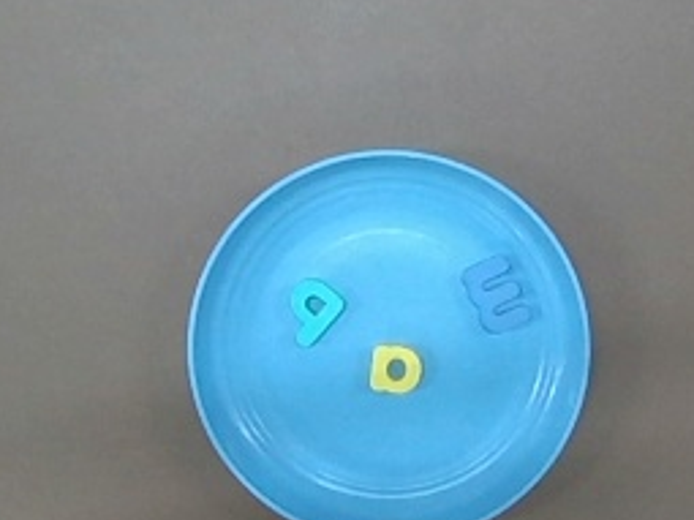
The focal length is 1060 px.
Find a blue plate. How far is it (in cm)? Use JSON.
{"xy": [390, 338], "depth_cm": 53.5}
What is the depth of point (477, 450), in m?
0.54
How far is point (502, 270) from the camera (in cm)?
52.6
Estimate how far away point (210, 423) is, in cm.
52.1
